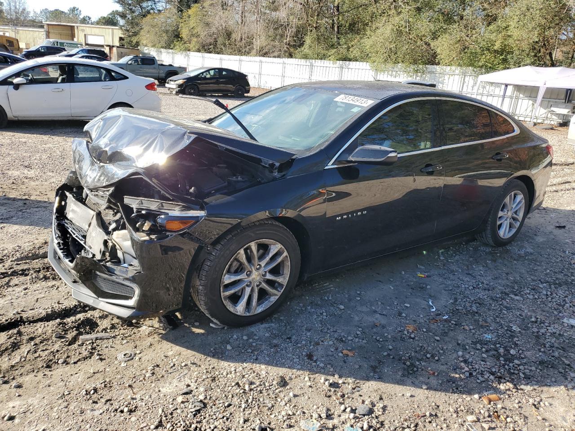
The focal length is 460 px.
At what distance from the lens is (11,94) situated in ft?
33.4

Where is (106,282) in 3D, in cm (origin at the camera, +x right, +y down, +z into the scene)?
(-124, 46, 319)

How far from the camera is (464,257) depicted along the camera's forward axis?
523cm

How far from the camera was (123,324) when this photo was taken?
352cm

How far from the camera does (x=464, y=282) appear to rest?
462 centimetres

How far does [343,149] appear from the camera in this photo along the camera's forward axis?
3.77 m

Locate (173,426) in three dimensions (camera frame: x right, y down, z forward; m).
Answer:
(-0.63, 1.17, 2.58)

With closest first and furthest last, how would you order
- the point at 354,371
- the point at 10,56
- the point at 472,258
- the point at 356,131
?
the point at 354,371, the point at 356,131, the point at 472,258, the point at 10,56

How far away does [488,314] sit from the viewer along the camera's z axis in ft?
13.3

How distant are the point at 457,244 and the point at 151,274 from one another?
3867 mm

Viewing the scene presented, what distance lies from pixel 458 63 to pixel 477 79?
67.3 inches

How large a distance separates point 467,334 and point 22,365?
325 centimetres

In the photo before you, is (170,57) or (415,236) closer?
(415,236)

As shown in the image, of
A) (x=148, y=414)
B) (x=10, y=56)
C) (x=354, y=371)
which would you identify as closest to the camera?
(x=148, y=414)

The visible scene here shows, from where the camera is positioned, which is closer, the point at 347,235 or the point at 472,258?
the point at 347,235

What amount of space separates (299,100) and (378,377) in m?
2.63

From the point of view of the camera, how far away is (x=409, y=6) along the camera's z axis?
25703mm

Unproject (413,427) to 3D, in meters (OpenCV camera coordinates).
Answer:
(0.75, 1.25, 2.74)

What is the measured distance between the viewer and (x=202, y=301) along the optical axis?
3225mm

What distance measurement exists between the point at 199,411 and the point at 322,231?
1.64 metres

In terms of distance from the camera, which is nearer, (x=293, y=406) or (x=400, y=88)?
(x=293, y=406)

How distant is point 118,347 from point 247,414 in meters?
1.11

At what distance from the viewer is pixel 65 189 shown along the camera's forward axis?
4.00 m
